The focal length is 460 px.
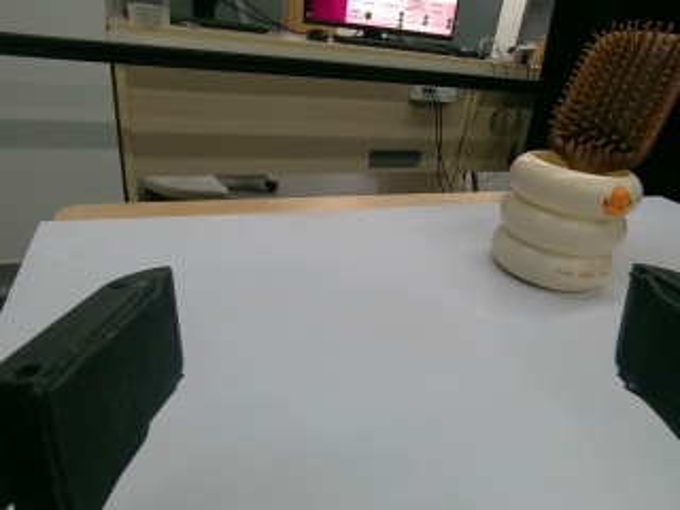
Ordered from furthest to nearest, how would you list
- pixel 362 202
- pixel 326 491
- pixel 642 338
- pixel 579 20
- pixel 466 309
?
pixel 579 20
pixel 362 202
pixel 466 309
pixel 326 491
pixel 642 338

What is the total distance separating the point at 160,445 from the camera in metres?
0.21

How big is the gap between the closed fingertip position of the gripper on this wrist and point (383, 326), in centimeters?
20.2

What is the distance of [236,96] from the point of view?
1.39 m

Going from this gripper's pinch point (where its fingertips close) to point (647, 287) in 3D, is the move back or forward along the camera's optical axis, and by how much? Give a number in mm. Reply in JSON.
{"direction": "back", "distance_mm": 32}

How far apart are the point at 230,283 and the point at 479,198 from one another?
1.461 ft

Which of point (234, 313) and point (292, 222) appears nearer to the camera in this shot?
point (234, 313)

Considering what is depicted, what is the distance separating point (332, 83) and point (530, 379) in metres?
1.35

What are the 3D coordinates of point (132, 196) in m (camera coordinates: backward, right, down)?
(-1.386, -0.618, -0.174)

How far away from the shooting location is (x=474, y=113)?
5.574 feet

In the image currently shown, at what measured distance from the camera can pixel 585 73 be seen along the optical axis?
384 mm

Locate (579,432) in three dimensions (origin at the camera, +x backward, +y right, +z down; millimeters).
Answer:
(-239, 126, 94)

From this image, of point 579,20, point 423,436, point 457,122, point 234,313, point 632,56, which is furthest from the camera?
point 457,122

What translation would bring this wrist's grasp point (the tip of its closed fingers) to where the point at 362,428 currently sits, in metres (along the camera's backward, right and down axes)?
(-0.115, -0.001, 0.079)

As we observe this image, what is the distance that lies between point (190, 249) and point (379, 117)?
131.4 cm

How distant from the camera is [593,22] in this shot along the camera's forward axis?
4.115ft

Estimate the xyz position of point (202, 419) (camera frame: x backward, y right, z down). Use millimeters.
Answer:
(-225, -67, 80)

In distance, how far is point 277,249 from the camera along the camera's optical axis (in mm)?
396

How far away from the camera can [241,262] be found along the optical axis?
1.211ft

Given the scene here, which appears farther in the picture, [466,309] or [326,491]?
[466,309]

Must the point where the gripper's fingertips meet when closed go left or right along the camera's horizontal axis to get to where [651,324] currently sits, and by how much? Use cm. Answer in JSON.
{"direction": "right", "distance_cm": 4.4}

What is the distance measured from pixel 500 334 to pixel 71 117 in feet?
4.25

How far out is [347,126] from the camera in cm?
156.2

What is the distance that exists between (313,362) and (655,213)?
56.8cm

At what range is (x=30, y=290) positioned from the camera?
0.31 metres

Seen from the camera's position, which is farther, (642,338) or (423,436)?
(423,436)

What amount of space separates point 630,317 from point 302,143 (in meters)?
1.52
